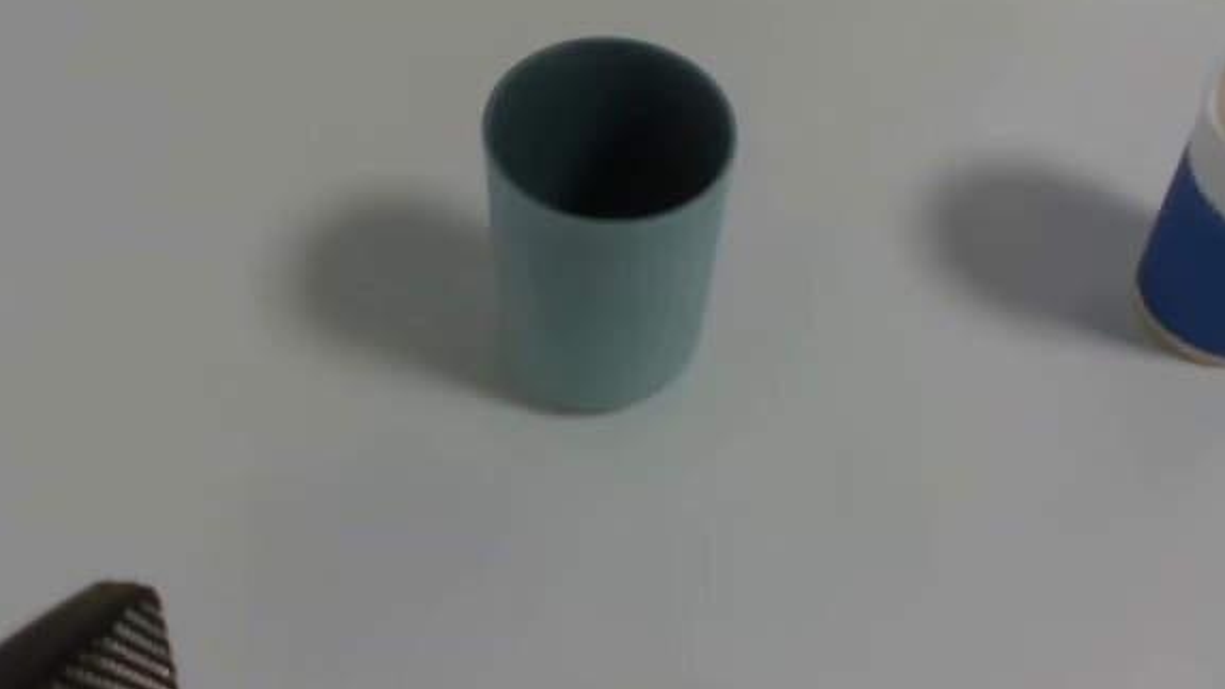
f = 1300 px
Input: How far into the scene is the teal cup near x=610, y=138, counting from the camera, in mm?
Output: roughly 378mm
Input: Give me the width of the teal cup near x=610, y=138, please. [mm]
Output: roughly 61mm
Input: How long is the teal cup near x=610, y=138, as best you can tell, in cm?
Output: roughly 10.8cm
